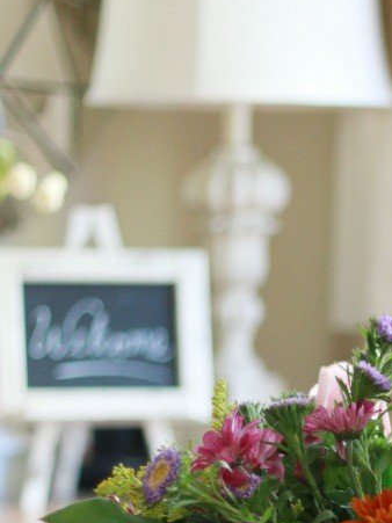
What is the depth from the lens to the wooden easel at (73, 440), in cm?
420.3
